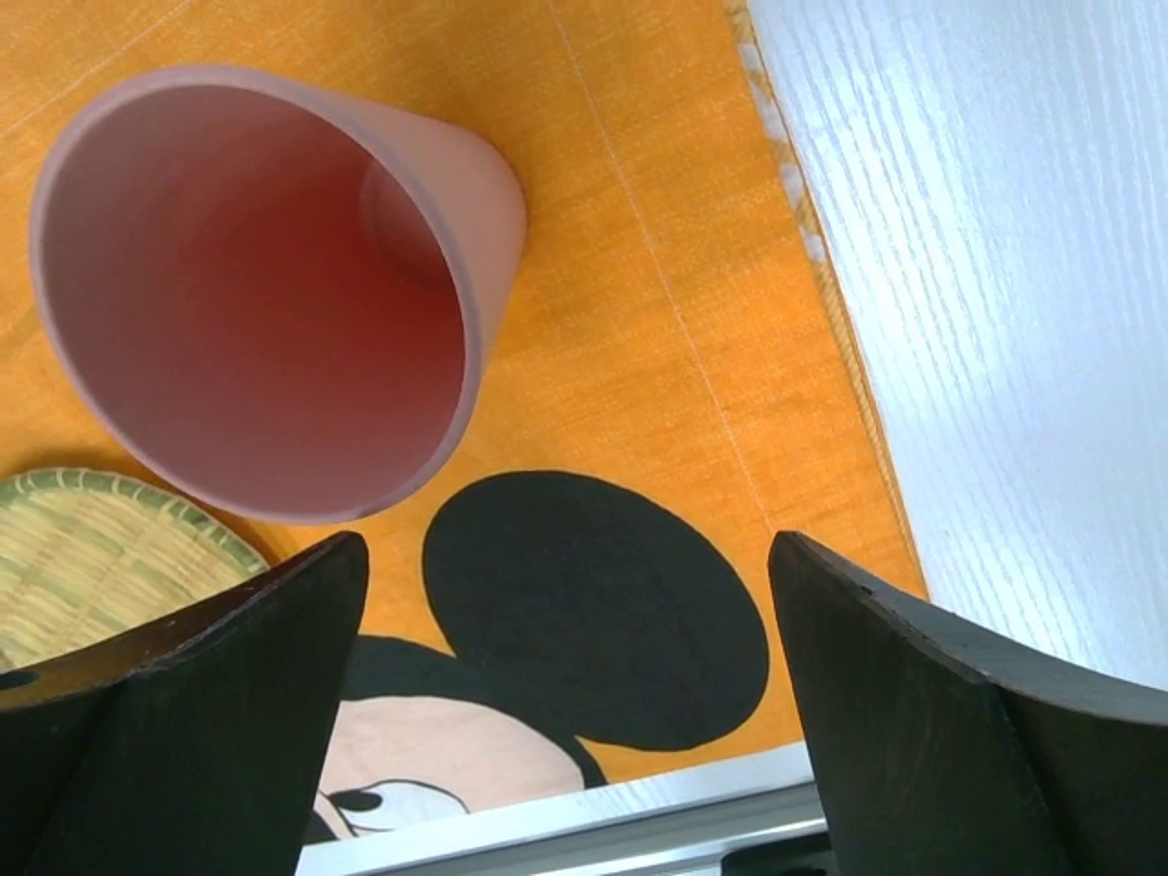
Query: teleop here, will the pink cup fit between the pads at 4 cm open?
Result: No
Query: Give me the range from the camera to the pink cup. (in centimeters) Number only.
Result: 19.2
